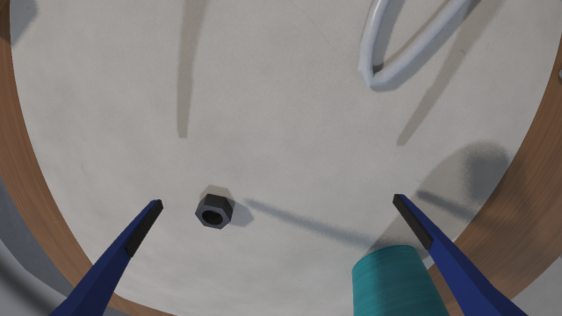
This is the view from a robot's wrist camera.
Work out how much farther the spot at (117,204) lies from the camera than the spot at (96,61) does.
47 mm.
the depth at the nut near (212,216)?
119 mm.
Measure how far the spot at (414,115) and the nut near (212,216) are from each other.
109 mm.
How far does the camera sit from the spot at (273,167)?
105 mm.
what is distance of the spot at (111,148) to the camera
102 mm.
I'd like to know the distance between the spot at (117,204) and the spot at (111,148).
43 mm.
